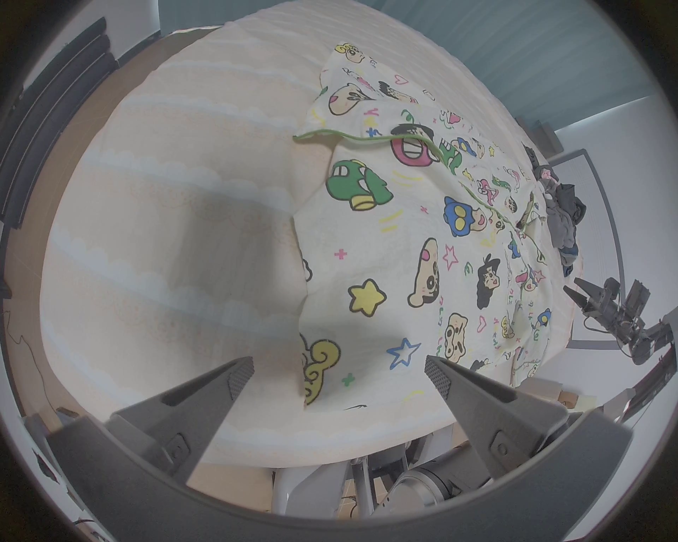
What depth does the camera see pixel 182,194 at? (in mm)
approximately 93 mm

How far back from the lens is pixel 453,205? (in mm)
approximately 159 mm

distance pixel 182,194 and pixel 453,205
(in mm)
approximately 229 mm

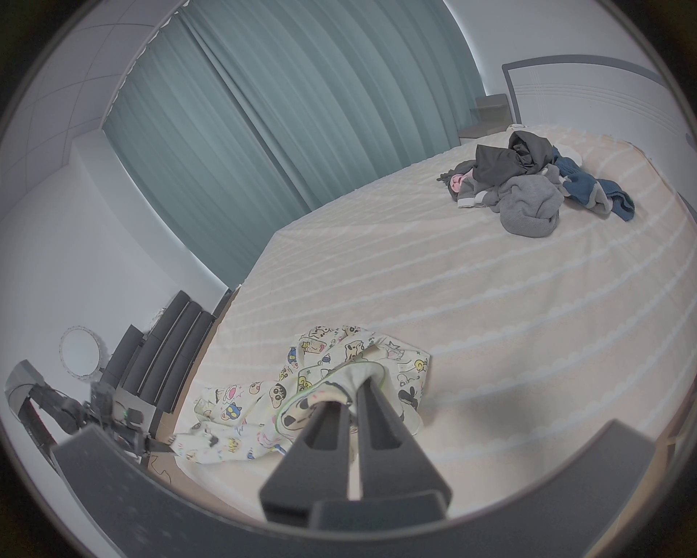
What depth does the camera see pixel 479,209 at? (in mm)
approximately 449 mm

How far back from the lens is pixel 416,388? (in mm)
approximately 237 mm

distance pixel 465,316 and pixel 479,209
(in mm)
approximately 354 mm

